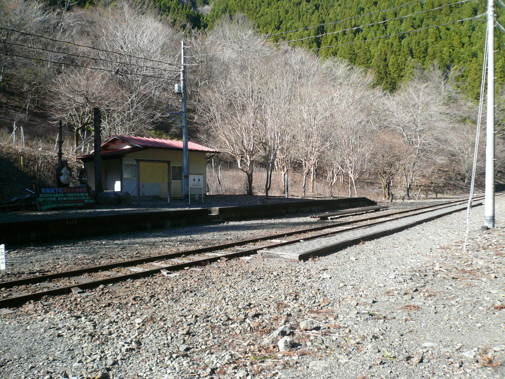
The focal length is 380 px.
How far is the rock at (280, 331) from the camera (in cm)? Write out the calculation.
Edges: (271, 333), (290, 330)
Actual span ≈ 22.3 cm
Span in pixels = √((290 - 271)² + (333 - 330)²) = 19 px
Depth = focal length × actual span / span in pixels = 380 × 22.3 / 19 = 446.0 cm
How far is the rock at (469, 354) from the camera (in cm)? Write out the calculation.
Edges: (460, 354), (474, 351)
Actual span ≈ 14.8 cm
Span in pixels = √((474 - 460)² + (354 - 351)²) = 14 px
Depth = focal length × actual span / span in pixels = 380 × 14.8 / 14 = 401.7 cm
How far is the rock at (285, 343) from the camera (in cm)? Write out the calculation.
Edges: (277, 343), (293, 343)
Actual span ≈ 17.8 cm
Span in pixels = 293 - 277 = 16 px
Depth = focal length × actual span / span in pixels = 380 × 17.8 / 16 = 422.8 cm
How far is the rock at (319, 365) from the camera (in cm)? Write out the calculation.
Edges: (308, 365), (329, 365)
Actual span ≈ 20.2 cm
Span in pixels = 329 - 308 = 21 px
Depth = focal length × actual span / span in pixels = 380 × 20.2 / 21 = 365.5 cm
